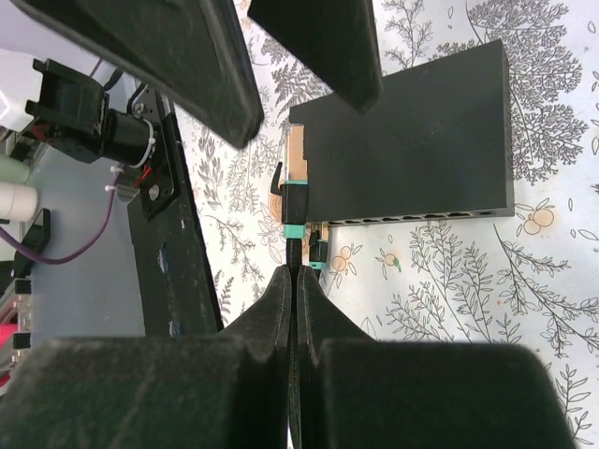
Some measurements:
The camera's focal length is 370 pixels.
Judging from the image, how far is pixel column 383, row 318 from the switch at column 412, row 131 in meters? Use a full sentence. The straight-line distance between pixel column 383, row 318 and the switch at column 412, row 131 is 0.125 meters.
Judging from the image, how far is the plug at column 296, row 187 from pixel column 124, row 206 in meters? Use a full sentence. The straight-line distance between the plug at column 296, row 187 and pixel column 124, row 206 is 0.458 meters.
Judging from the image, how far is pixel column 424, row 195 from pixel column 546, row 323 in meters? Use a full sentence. The straight-line distance between pixel column 424, row 195 and pixel column 546, row 323 is 0.094 meters.
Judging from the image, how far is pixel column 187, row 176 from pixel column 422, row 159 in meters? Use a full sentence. The straight-line distance between pixel column 187, row 176 and pixel column 422, row 159 is 0.306 meters.
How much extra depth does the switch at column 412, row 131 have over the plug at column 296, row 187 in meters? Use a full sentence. The depth of the switch at column 412, row 131 exceeds that of the plug at column 296, row 187 by 0.095 meters.
